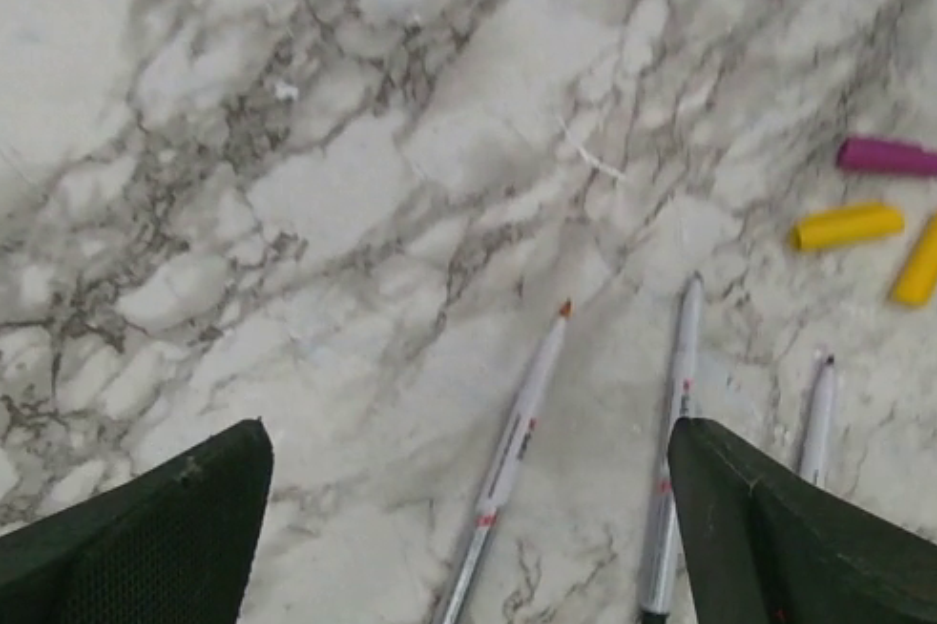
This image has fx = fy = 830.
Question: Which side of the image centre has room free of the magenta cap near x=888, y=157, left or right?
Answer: Left.

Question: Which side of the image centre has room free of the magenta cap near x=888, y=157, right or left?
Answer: Left.

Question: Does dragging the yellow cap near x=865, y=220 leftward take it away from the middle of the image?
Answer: No.

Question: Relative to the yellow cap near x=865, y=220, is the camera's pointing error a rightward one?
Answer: No.

